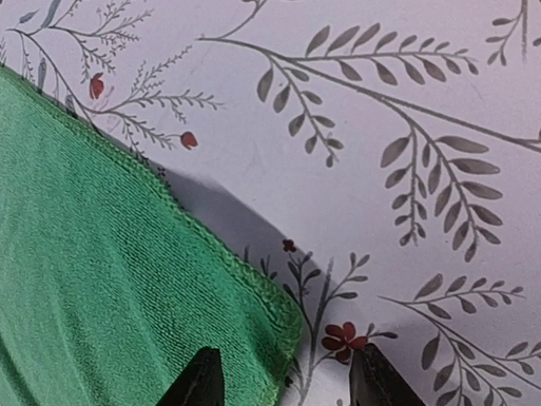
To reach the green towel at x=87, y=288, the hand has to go left.
